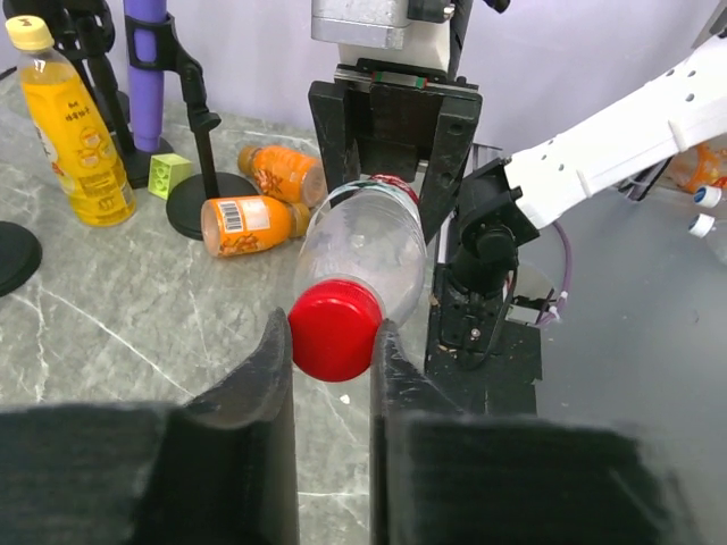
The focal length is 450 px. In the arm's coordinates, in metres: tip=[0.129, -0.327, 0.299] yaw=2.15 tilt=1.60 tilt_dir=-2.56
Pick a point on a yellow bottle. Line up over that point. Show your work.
Yellow bottle: at (66, 124)
Where the gripper would land: (344, 328)
Offset right in the picture ≈ -0.273 m
Offset up in the picture ≈ 0.303 m
Picture right, in the arm's axes = (cos(yaw), sin(yaw)) = (cos(2.15), sin(2.15)) = (-0.547, 0.837)
Picture up, in the arm's axes = (-sin(yaw), cos(yaw)) = (-0.837, -0.547)
Move = offset right × picture right + offset up × picture up = -0.273 × (-0.547, 0.837) + 0.303 × (-0.837, -0.547) = (-0.104, -0.394) m
Goal = tip + move = (0.129, -0.327) + (-0.104, -0.394) = (0.025, -0.721) m
Length of the move = √((-0.104)² + (-0.394)²) = 0.407 m
Lined up already (within 0.02 m)? 0.407 ≥ 0.02, so no
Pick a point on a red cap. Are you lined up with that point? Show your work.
Red cap: at (332, 328)
Where the gripper would land: (344, 328)
Offset right in the picture ≈ -0.004 m
Offset up in the picture ≈ -0.007 m
Picture right, in the arm's axes = (cos(yaw), sin(yaw)) = (cos(2.15), sin(2.15)) = (-0.547, 0.837)
Picture up, in the arm's axes = (-sin(yaw), cos(yaw)) = (-0.837, -0.547)
Move = offset right × picture right + offset up × picture up = -0.004 × (-0.547, 0.837) + (-0.007) × (-0.837, -0.547) = (0.008, 0.000) m
Goal = tip + move = (0.129, -0.327) + (0.008, 0.000) = (0.137, -0.327) m
Length of the move = √(0.008² + 0.000²) = 0.008 m
Lined up (within 0.02 m)? 0.008 < 0.02, so yes
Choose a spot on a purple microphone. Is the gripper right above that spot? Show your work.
Purple microphone: at (144, 56)
Where the gripper would land: (344, 328)
Offset right in the picture ≈ -0.190 m
Offset up in the picture ≈ 0.326 m
Picture right, in the arm's axes = (cos(yaw), sin(yaw)) = (cos(2.15), sin(2.15)) = (-0.547, 0.837)
Picture up, in the arm's axes = (-sin(yaw), cos(yaw)) = (-0.837, -0.547)
Move = offset right × picture right + offset up × picture up = -0.190 × (-0.547, 0.837) + 0.326 × (-0.837, -0.547) = (-0.169, -0.337) m
Goal = tip + move = (0.129, -0.327) + (-0.169, -0.337) = (-0.040, -0.664) m
Length of the move = √((-0.169)² + (-0.337)²) = 0.377 m
Lined up (within 0.02 m)? 0.377 ≥ 0.02, so no
